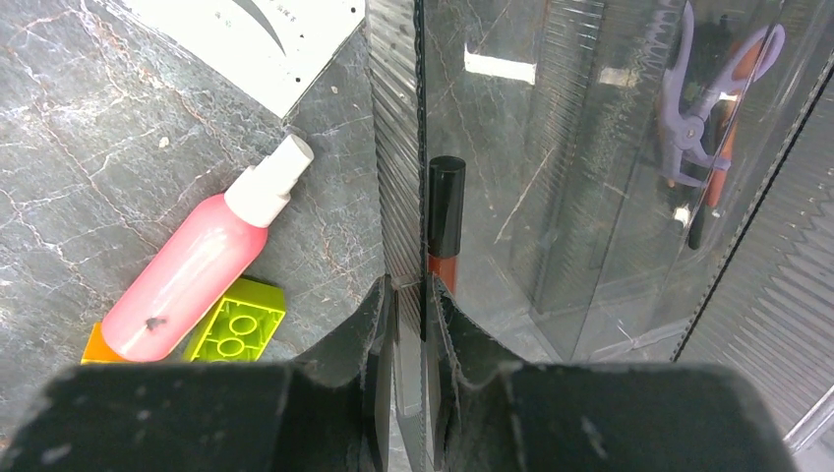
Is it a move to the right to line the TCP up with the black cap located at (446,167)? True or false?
true
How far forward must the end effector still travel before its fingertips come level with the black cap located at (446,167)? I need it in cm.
2.7cm
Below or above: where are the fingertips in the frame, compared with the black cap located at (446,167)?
below
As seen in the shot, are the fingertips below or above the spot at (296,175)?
below
